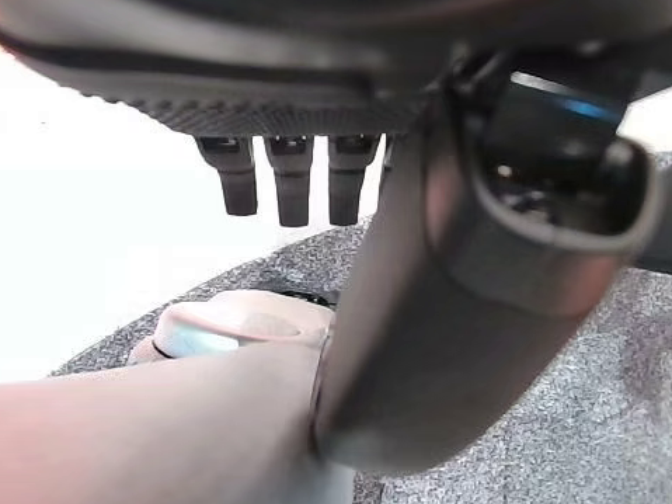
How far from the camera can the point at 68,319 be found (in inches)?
20.10

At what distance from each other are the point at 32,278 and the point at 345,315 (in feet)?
1.856

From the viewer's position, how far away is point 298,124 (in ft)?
0.267

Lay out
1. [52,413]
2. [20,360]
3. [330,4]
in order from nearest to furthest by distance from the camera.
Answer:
[330,4]
[52,413]
[20,360]

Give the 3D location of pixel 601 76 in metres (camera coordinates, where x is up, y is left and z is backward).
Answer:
(0.021, -0.031, -0.050)

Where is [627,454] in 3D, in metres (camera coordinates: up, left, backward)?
(-0.254, -0.366, -0.551)

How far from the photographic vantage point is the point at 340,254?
1.806 ft

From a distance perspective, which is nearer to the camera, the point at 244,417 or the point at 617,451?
the point at 244,417

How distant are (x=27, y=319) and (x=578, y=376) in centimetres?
68.4

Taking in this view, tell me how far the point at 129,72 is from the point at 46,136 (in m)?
0.595

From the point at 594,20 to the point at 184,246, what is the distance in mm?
532

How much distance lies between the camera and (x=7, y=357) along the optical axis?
0.500 metres

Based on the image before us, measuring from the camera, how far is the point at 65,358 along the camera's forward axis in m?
0.505

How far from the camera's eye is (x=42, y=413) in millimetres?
76

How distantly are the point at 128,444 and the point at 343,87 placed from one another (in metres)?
0.073

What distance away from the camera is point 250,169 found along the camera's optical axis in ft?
0.499

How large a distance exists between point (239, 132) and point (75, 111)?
56.7 centimetres

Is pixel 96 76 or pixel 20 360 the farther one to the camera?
pixel 20 360

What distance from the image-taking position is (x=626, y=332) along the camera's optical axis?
0.566m

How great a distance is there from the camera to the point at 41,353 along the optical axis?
0.504 metres

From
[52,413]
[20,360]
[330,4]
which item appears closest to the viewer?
[330,4]

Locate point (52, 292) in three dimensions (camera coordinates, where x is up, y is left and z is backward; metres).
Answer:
(-0.050, 0.344, -0.512)

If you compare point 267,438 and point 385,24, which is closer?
point 385,24
